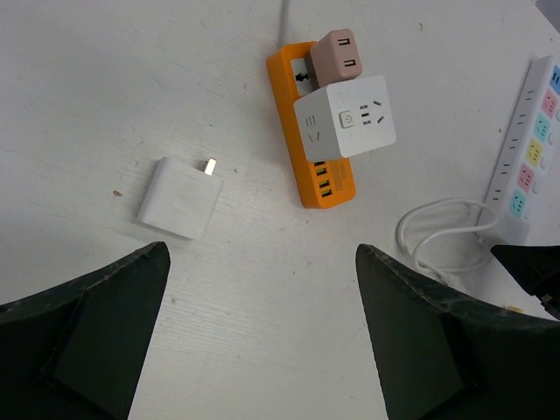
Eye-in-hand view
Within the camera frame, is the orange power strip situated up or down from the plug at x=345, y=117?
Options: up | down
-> down
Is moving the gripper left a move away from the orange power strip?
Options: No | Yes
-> Yes
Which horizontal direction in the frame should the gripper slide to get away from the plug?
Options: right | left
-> left
